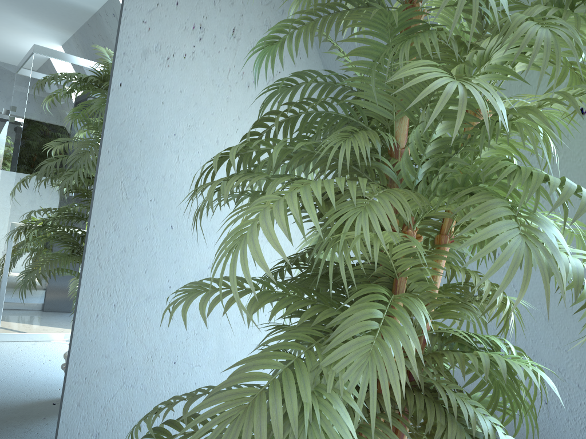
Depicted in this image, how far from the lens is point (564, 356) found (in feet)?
6.53

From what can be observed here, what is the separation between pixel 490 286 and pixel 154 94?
4.25 ft

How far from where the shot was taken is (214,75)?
192 cm

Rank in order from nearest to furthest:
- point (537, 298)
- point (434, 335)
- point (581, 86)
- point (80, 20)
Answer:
1. point (581, 86)
2. point (434, 335)
3. point (80, 20)
4. point (537, 298)

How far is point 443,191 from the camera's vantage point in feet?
3.00

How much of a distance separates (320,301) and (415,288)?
26cm

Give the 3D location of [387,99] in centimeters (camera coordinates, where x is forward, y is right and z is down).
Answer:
(103, 19, -24)

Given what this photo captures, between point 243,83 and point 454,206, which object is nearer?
point 454,206

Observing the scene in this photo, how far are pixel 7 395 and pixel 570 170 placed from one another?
6.30 ft

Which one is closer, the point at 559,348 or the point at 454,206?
the point at 454,206

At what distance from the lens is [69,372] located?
1718 millimetres

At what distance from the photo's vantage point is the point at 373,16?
2.89 feet

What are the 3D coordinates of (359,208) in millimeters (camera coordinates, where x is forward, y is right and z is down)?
(782, 103, -17)

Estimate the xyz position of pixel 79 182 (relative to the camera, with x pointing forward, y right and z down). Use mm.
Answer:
(1698, -715, -125)

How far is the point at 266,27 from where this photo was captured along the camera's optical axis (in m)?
2.03

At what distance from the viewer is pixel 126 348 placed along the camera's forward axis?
1.82 m

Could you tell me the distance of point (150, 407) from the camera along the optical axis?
6.22ft

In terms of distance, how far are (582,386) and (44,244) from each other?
2.06 metres

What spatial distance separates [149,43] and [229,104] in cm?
36

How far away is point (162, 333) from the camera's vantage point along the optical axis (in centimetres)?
189

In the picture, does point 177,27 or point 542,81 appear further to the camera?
point 177,27

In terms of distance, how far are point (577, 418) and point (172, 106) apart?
2058 millimetres

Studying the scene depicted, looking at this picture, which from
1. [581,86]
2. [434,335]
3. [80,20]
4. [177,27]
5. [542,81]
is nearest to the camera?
[581,86]
